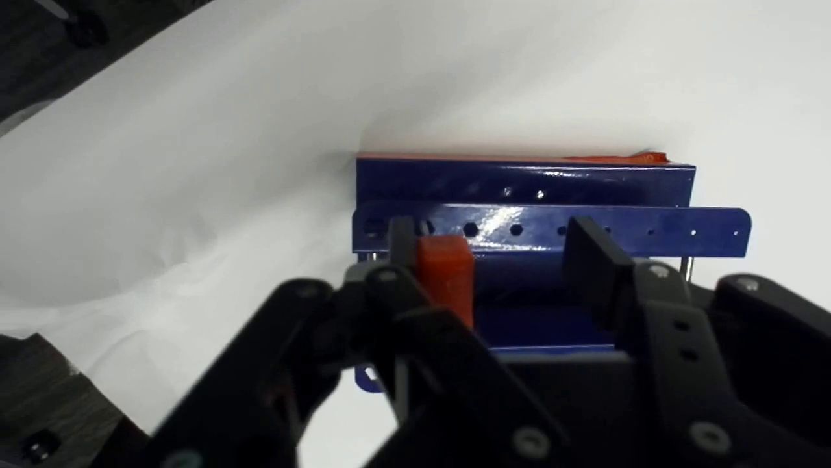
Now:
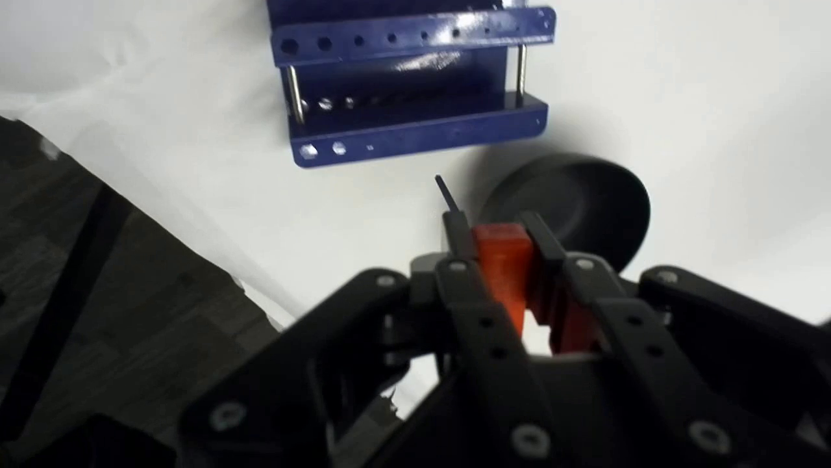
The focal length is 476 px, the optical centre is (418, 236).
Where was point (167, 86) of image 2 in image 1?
[227, 290]
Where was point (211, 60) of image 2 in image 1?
[285, 261]
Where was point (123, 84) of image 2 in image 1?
[175, 286]
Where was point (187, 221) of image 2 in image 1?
hidden
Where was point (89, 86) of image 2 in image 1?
[135, 288]
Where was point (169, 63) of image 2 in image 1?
[233, 263]
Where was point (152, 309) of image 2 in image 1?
out of view
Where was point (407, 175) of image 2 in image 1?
hidden
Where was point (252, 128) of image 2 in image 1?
hidden
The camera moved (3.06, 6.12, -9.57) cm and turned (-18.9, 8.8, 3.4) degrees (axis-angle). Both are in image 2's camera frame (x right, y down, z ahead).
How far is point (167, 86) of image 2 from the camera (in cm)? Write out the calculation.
Same point in image 1: (227, 290)
Lens distortion: small
Corrected for the turn = (227, 290) rotated by (18.9, -8.8, -3.4) degrees = (131, 144)
Disparity in y = 144 - 86 = 58 px
Pixels from centre = 144 - 236 = -92 px
Depth = (focal length * move down - pixels from centre * move ahead) / disparity = (476 * 6.12 - (-92) * (-9.57)) / 58 = (2913.12 - 880.44) / 58 = 2032.68 / 58 = 35.0 cm
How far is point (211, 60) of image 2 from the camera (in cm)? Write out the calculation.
Same point in image 1: (285, 261)
Lens distortion: small
Corrected for the turn = (285, 261) rotated by (18.9, -8.8, -3.4) degrees = (192, 108)
Disparity in y = 108 - 60 = 48 px
Pixels from centre = 108 - 236 = -128 px
Depth = (focal length * move down - pixels from centre * move ahead) / disparity = (476 * 6.12 - (-128) * (-9.57)) / 48 = (2913.12 - 1224.96) / 48 = 1688.16 / 48 = 35.2 cm
